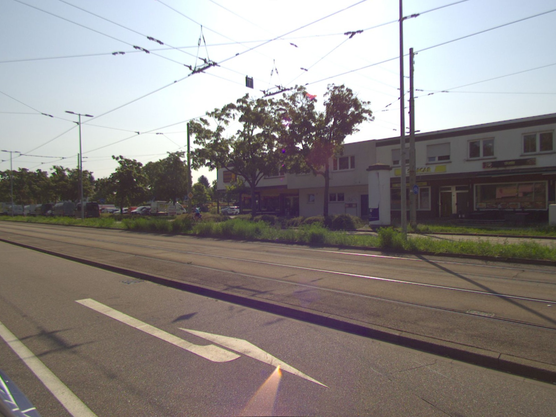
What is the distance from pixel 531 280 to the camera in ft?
22.8

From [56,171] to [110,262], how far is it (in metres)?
65.7

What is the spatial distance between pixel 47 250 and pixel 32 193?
247ft

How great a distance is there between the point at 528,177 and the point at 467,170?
3.98 m

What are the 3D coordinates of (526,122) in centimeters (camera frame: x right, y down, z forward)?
(1634, -551, 2289)

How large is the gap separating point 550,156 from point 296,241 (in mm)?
19088

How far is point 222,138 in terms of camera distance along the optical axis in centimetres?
2773

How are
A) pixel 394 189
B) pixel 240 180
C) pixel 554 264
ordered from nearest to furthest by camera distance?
1. pixel 554 264
2. pixel 394 189
3. pixel 240 180

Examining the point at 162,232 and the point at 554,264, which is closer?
the point at 554,264

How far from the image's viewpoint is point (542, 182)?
24.0m

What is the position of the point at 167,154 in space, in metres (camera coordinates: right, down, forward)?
(-16.42, -7.84, 51.42)

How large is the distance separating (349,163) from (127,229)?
19.6 metres

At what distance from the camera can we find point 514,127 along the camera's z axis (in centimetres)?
2347

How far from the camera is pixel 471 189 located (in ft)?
88.5

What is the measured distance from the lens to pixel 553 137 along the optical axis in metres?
25.4

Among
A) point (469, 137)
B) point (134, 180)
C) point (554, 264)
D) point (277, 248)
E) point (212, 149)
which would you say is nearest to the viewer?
point (554, 264)

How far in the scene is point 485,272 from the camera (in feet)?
25.2

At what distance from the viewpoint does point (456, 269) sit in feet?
27.0

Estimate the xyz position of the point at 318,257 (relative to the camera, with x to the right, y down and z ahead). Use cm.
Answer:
(121, 144, 1051)

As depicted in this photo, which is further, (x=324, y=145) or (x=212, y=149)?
(x=212, y=149)

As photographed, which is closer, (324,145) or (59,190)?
(324,145)

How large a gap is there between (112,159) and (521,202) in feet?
164

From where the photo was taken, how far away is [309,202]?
37.3 m
